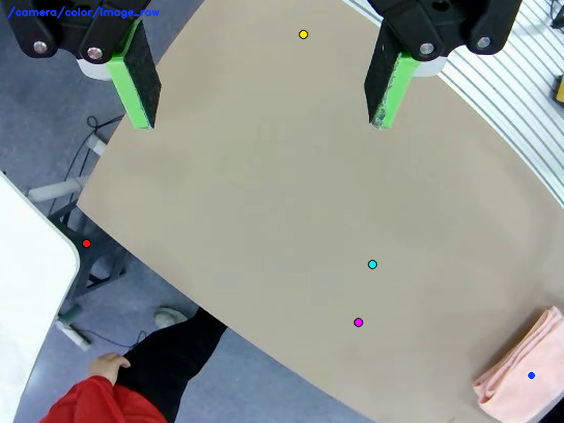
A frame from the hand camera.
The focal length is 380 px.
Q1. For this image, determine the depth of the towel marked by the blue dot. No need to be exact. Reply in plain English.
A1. I'd say 61 centimeters.

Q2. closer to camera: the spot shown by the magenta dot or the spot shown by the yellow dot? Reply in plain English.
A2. The spot shown by the yellow dot, it seems.

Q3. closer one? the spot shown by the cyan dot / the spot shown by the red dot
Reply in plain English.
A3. The spot shown by the cyan dot.

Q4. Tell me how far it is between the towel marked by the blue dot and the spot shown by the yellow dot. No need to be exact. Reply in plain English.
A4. The distance is about 81 centimeters.

